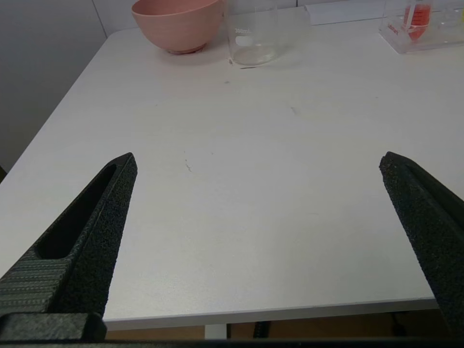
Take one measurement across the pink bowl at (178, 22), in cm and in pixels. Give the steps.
Real span ≈ 12.1 cm
Opposite edges: (139, 27), (218, 27)
Span in the image = 218 - 139 = 79 px
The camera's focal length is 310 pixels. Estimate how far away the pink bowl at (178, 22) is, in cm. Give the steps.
Distance from the camera = focal length × real span / span in the image = 310 × 12.1 / 79 = 47.5 cm
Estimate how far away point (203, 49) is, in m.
0.509
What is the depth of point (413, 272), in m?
0.214
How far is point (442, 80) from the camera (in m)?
0.368
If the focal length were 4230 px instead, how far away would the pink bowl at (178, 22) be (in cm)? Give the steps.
Distance from the camera = focal length × real span / span in the image = 4230 × 12.1 / 79 = 647.9 cm
